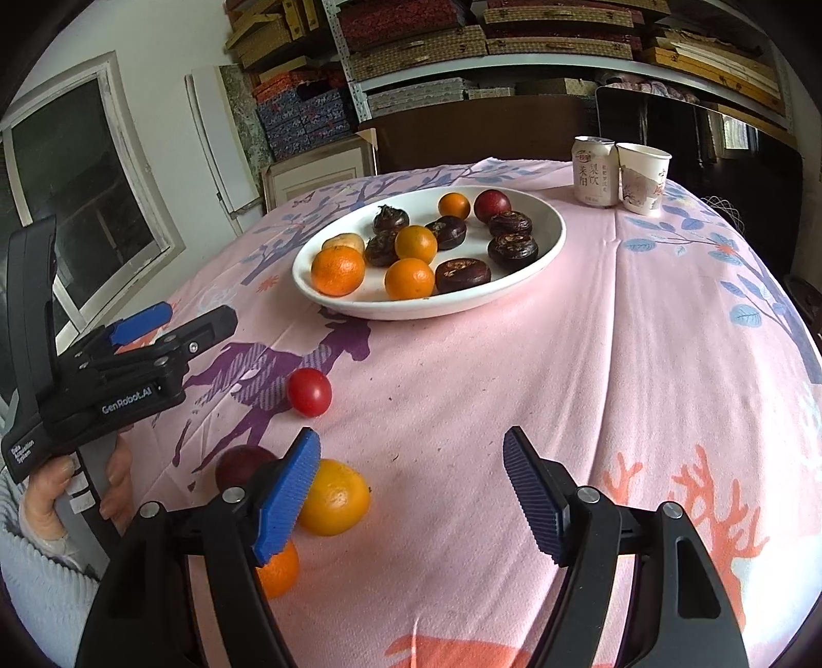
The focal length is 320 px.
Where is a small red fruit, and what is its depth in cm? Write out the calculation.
Pixel: (310, 391)
Opposite edges: (309, 367), (309, 418)
Apparent size = 418 − 367 = 51 px
Physical size ≈ 3.0 cm
Depth = focal length × physical size / apparent size = 320 × 3.0 / 51 = 18.8 cm
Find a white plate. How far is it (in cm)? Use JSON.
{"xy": [436, 308], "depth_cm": 19.3}
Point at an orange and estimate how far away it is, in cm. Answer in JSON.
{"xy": [279, 570], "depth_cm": 10.0}
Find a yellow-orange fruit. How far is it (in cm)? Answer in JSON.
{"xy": [336, 498], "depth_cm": 12.1}
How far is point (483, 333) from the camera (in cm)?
21.0
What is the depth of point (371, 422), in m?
0.178
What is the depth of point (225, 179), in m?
1.155
